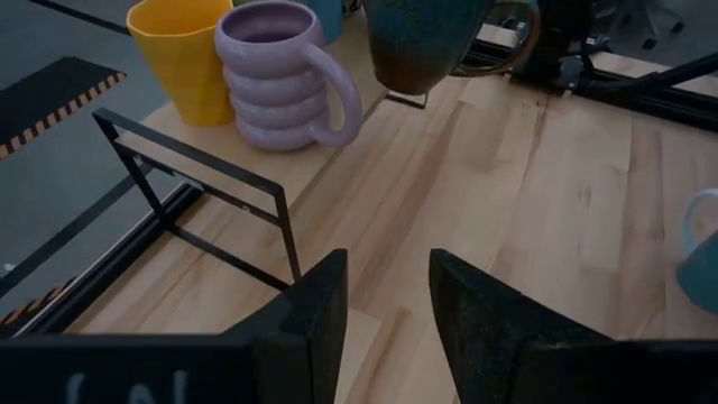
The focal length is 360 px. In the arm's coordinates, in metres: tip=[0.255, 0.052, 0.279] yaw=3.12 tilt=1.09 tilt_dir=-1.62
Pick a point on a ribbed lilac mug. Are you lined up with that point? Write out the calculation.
Ribbed lilac mug: pixel (267, 34)
Where the gripper would land if lowered straight down: below the picture
Error right in the picture ~ -0.086 m
Error up in the picture ~ 0.250 m
Picture right, in the arm's axes = (cos(yaw), sin(yaw)) = (cos(3.12), sin(3.12)) = (-1.000, 0.022)
Picture up, in the arm's axes = (-sin(yaw), cos(yaw)) = (-0.022, -1.000)
Move = error right * picture right + error up * picture up = -0.086 * (-1.000, 0.022) + 0.250 * (-0.022, -1.000) = (0.080, -0.252) m
Goal = tip + move = (0.255, 0.052) + (0.080, -0.252) = (0.335, -0.200) m
Distance to move = sqrt(0.080**2 + (-0.252)**2) = 0.264 m
Lined up (within 0.02 m)? 0.264 >= 0.02, so no
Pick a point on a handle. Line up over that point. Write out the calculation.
Handle: pixel (340, 138)
Where the gripper would land if lowered straight down: below the picture
Error right in the picture ~ -0.023 m
Error up in the picture ~ 0.187 m
Picture right, in the arm's axes = (cos(yaw), sin(yaw)) = (cos(3.12), sin(3.12)) = (-1.000, 0.022)
Picture up, in the arm's axes = (-sin(yaw), cos(yaw)) = (-0.022, -1.000)
Move = error right * picture right + error up * picture up = -0.023 * (-1.000, 0.022) + 0.187 * (-0.022, -1.000) = (0.019, -0.188) m
Goal = tip + move = (0.255, 0.052) + (0.019, -0.188) = (0.274, -0.136) m
Distance to move = sqrt(0.019**2 + (-0.188)**2) = 0.189 m
Lined up before moving (within 0.02 m)? 0.189 >= 0.02, so no
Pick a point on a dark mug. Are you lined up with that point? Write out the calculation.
Dark mug: pixel (422, 29)
Where the gripper would land if lowered straight down: below the picture
Error right in the picture ~ 0.039 m
Error up in the picture ~ 0.231 m
Picture right, in the arm's axes = (cos(yaw), sin(yaw)) = (cos(3.12), sin(3.12)) = (-1.000, 0.022)
Picture up, in the arm's axes = (-sin(yaw), cos(yaw)) = (-0.022, -1.000)
Move = error right * picture right + error up * picture up = 0.039 * (-1.000, 0.022) + 0.231 * (-0.022, -1.000) = (-0.044, -0.230) m
Goal = tip + move = (0.255, 0.052) + (-0.044, -0.230) = (0.211, -0.178) m
Distance to move = sqrt((-0.044)**2 + (-0.230)**2) = 0.234 m
Lined up (within 0.02 m)? 0.234 >= 0.02, so no
